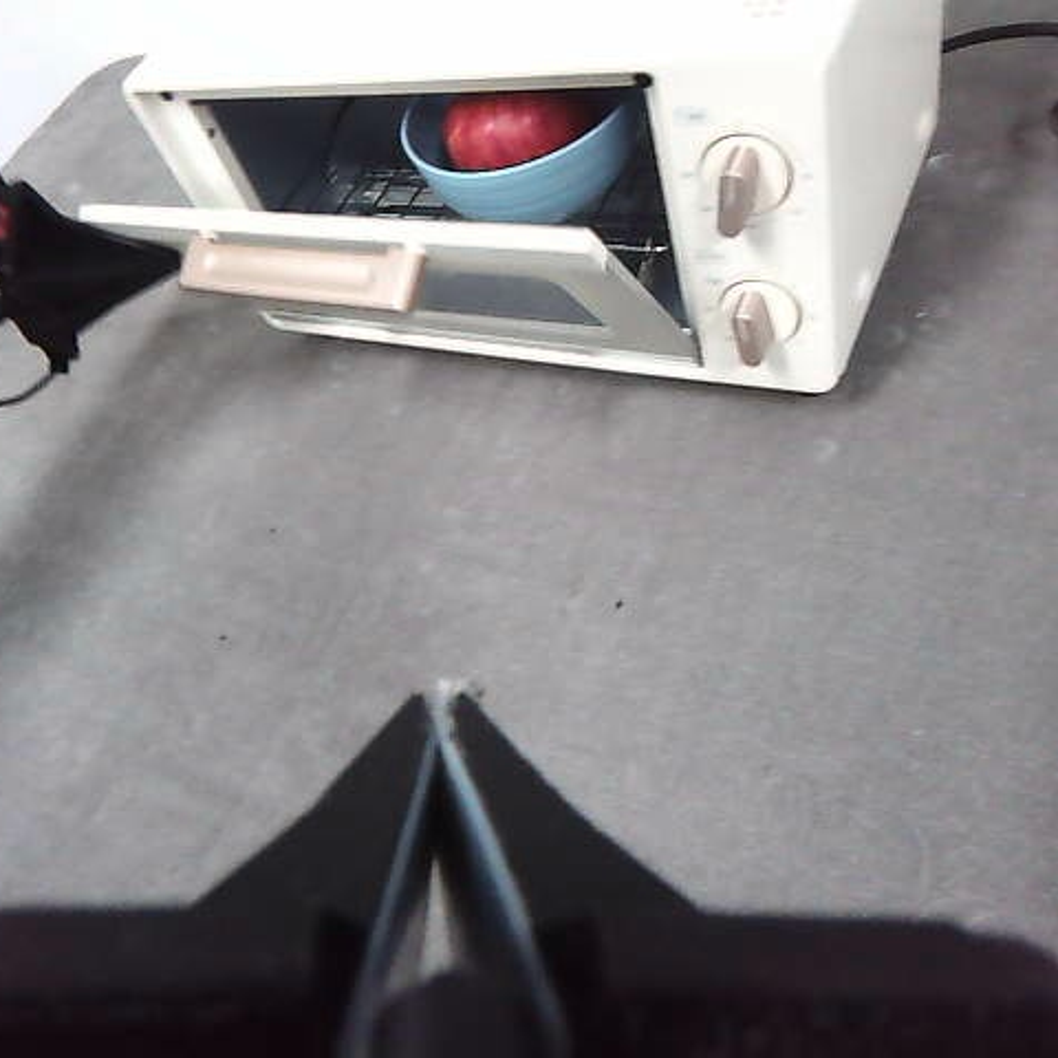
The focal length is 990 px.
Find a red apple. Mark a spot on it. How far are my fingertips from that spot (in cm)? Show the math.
Where the fingertips would meet: at (442, 717), depth ≈ 13.4 cm
Red apple: at (512, 124), depth ≈ 44.5 cm
Forward = object depth − fingertip depth = 44.5 − 13.4 = 31.1 cm
Right of the fingertips ≈ 3.1 cm
Down from the fingertips ≈ -20.6 cm
Total distance = √(forward² + right² + down²) = √(31.1² + 3.1² + (-20.6)²) = 37.4 cm
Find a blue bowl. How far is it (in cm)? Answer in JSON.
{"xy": [525, 175], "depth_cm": 44.1}
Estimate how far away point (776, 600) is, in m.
0.454
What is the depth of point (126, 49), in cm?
107.1
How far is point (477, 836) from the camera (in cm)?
9.2
